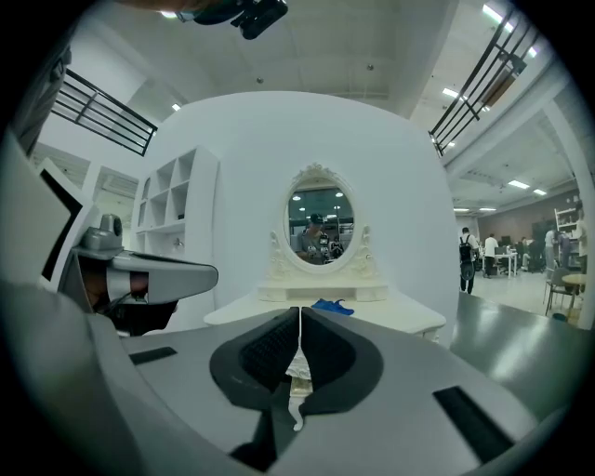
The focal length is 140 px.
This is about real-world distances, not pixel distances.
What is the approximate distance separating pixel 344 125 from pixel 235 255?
1.29 meters

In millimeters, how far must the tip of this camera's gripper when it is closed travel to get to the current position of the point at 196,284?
91

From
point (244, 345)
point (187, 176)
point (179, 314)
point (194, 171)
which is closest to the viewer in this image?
point (244, 345)

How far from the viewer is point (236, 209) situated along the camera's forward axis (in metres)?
1.01

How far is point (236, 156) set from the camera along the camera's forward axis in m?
1.04

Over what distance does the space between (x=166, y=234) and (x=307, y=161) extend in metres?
1.37

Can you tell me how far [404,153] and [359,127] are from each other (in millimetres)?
394

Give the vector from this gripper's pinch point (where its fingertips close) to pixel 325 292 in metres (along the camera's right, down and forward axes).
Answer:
(0.162, 0.253, 0.648)

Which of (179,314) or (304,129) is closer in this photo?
(179,314)

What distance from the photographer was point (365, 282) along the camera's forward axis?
761mm

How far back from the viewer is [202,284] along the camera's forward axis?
12.1cm

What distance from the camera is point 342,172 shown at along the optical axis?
853 millimetres

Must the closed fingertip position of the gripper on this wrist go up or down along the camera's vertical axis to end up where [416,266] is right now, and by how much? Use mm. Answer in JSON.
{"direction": "down", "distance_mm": 125}

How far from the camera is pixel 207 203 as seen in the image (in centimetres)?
100.7

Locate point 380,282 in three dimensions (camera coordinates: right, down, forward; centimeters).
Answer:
(49.0, 26.3, 74.6)

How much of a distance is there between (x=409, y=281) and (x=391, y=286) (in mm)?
126

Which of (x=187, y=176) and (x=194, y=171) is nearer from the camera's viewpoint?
(x=194, y=171)

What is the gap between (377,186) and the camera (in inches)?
31.73

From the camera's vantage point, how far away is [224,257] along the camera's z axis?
101.2cm

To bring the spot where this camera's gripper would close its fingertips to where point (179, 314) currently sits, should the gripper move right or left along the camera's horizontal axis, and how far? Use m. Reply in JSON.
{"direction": "left", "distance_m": 0.780}

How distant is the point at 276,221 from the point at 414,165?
1063mm

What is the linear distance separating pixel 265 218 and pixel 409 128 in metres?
1.38

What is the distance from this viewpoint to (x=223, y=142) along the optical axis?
42.78 inches

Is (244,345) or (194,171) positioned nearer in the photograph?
(244,345)

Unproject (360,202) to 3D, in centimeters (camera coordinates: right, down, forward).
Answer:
(38.6, -22.3, 81.8)

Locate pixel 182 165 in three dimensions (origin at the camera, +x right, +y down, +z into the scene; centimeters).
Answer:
(-106.0, -66.2, 99.0)

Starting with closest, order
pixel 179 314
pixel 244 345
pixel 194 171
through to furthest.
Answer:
1. pixel 244 345
2. pixel 179 314
3. pixel 194 171
